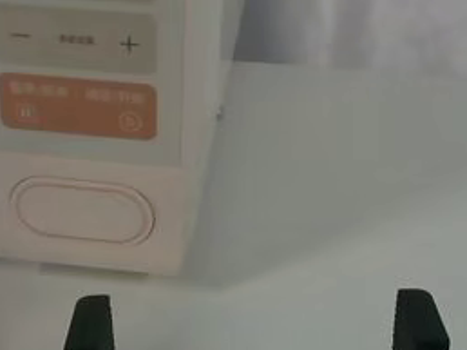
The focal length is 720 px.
Physically, the button is about 0.058 metres in length.
Judging by eye, the button is 0.280 metres from the camera.
